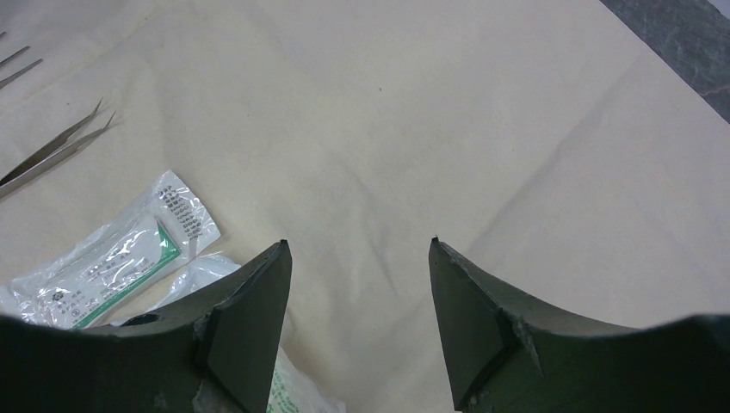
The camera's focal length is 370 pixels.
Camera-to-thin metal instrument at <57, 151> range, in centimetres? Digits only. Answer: 25.0
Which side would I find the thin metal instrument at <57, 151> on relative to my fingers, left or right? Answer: left
